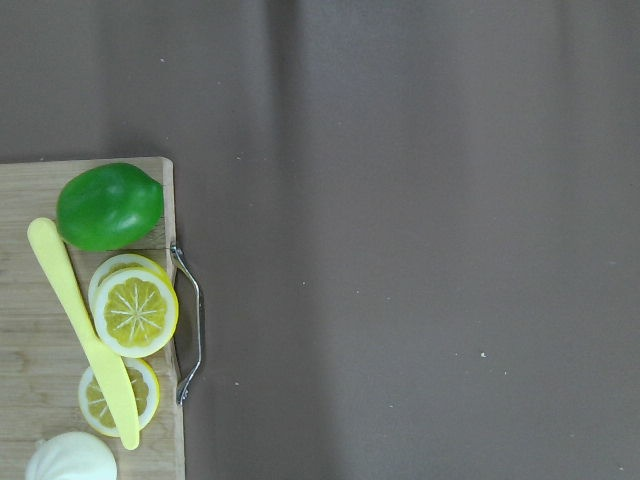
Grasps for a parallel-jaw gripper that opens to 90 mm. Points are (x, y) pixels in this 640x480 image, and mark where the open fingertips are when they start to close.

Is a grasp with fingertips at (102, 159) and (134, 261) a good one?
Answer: Yes

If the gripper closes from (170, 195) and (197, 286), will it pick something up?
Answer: No

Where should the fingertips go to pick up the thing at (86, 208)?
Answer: [[114, 267], [125, 148]]

